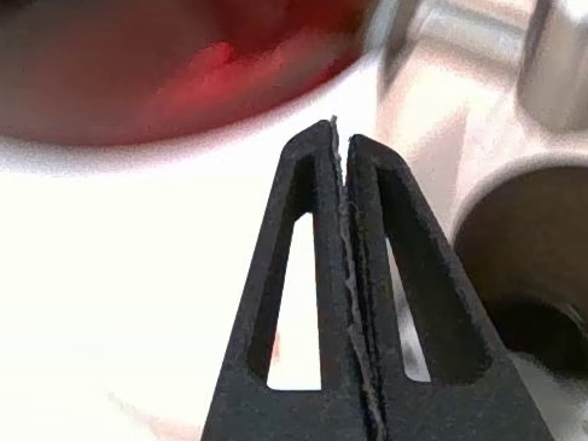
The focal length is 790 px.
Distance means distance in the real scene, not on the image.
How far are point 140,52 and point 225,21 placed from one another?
2.0 centimetres

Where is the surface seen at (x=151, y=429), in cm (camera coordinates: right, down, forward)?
(-7.2, 10.5, 39.7)

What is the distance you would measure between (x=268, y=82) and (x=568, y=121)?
0.073 metres

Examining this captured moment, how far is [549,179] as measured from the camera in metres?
0.271

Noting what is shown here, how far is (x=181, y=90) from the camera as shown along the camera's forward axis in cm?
18.0

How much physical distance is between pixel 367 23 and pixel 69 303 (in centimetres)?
29.8

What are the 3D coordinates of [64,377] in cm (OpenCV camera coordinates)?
(-12.1, 8.3, 41.5)

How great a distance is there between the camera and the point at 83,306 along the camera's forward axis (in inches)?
17.04

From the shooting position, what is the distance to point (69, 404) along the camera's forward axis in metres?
0.407

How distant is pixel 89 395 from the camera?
408 millimetres

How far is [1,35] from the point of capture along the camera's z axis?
0.532 feet

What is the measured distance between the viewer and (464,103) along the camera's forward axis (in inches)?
17.84

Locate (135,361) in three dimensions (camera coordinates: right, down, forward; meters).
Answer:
(-0.083, 0.074, 0.413)

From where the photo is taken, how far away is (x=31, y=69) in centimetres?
17.1

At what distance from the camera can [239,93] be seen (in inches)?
7.31
